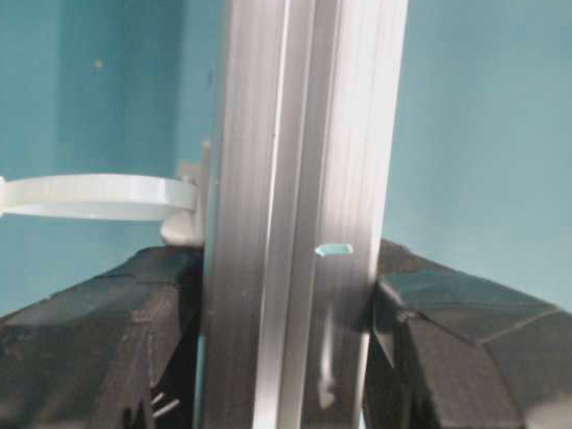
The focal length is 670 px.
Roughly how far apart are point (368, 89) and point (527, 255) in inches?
10.33

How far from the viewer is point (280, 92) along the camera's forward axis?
0.352 feet

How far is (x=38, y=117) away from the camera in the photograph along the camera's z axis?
0.32 m

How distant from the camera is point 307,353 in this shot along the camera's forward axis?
113mm

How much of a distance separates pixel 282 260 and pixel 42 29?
0.25 meters

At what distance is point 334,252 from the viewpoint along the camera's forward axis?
11.1cm

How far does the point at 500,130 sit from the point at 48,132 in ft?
0.72

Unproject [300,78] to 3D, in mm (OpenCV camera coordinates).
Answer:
(2, -22, 108)

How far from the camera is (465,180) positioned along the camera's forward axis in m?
0.33

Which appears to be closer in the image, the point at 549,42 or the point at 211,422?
the point at 211,422

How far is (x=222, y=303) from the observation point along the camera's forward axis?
11.1 cm

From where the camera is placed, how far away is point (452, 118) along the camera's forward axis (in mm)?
327

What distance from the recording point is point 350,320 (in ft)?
0.37

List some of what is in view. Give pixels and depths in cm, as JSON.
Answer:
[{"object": "rail", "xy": [302, 200], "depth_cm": 11.0}]

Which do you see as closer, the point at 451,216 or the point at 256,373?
the point at 256,373

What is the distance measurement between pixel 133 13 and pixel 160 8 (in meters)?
0.01

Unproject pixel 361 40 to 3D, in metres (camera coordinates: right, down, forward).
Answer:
(0.012, -0.028, 0.108)

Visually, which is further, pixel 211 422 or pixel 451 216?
pixel 451 216
